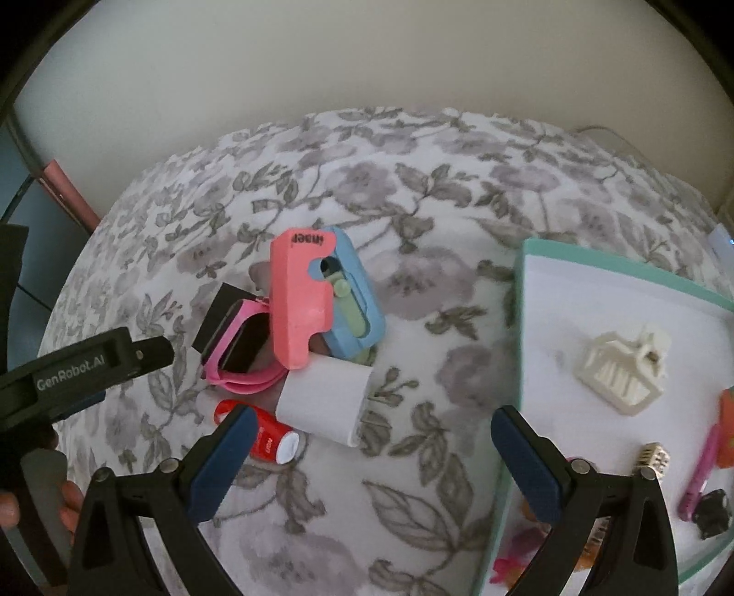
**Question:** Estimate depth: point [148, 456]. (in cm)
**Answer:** The camera is 15.8 centimetres from point [148, 456].

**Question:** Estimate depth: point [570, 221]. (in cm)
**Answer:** The camera is 18.2 centimetres from point [570, 221].

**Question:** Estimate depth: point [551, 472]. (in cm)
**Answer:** The camera is 6.1 centimetres from point [551, 472].

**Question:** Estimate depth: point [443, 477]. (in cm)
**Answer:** The camera is 13.1 centimetres from point [443, 477].

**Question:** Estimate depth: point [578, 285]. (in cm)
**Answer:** The camera is 15.6 centimetres from point [578, 285].

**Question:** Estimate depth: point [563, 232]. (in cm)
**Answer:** The camera is 17.8 centimetres from point [563, 232].

